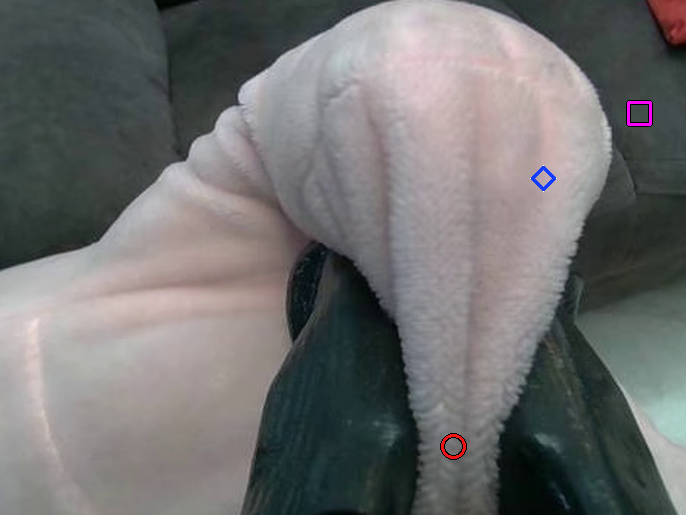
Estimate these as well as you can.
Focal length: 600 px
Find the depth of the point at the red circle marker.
roughly 58 mm
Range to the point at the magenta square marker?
roughly 697 mm
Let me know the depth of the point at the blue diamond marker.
roughly 62 mm
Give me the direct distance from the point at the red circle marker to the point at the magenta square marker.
roughly 753 mm
